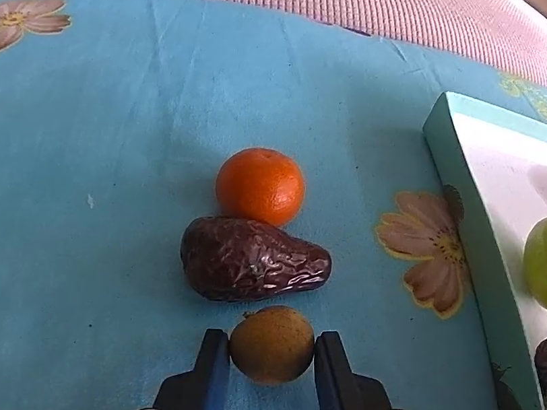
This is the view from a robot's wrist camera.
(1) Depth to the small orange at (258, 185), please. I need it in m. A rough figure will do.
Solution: Looks like 0.16 m.
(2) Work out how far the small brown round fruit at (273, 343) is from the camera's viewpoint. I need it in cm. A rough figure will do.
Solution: Close to 11 cm.
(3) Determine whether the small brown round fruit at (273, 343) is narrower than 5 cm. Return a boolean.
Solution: true
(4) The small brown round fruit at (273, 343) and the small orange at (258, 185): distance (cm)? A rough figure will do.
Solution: Roughly 7 cm in a straight line.
